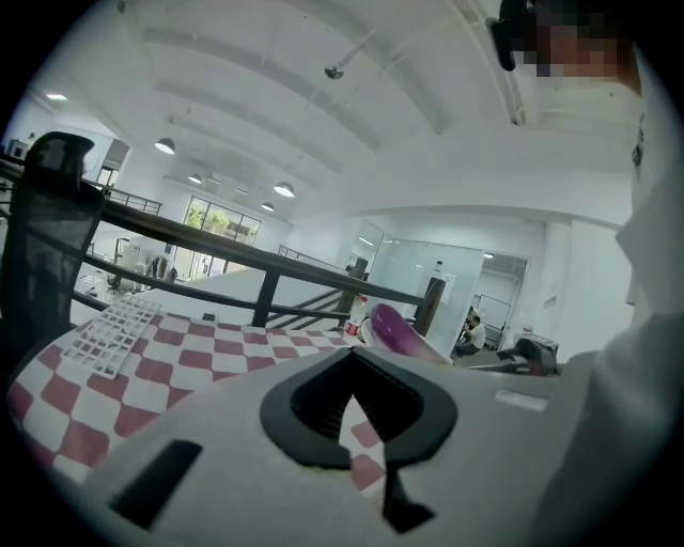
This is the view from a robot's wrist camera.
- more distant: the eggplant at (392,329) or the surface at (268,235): surface at (268,235)
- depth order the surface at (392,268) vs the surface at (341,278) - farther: surface at (392,268)
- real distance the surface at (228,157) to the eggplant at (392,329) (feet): 20.7
